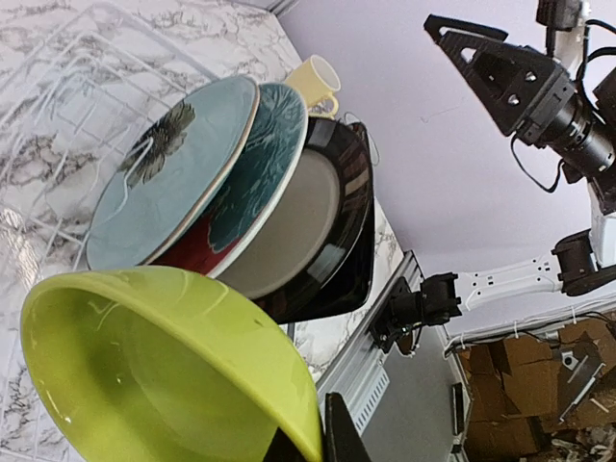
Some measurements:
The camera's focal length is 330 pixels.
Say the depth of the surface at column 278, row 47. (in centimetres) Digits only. 64.5
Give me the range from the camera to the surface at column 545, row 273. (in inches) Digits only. 17.4
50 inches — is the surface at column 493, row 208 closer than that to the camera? yes
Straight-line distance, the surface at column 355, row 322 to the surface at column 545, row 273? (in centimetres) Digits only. 33.6
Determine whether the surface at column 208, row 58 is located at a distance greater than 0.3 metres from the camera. yes
